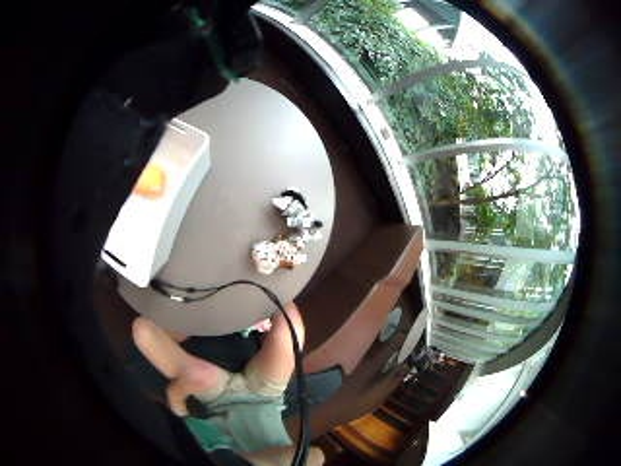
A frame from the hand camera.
Identify whichever of pixel [315, 185] and pixel [389, 266] lies farther from the camera. Answer: Pixel [389, 266]
Find the depth of pixel [264, 138]. Answer in metres. Answer: Approx. 0.423 m
Tell which is farther away: pixel [297, 123] or pixel [332, 356]. Answer: Pixel [332, 356]
What's the difference between how far pixel [371, 323] is and how far pixel [294, 109] is from the camera (metres)? Answer: Approx. 0.350 m
Find the distance between pixel [315, 185] and pixel [389, 266]. Answer in metres. Answer: Approx. 0.725 m
how far is it pixel [294, 109] to pixel [264, 138]
Answer in metres. Answer: Approx. 0.185 m
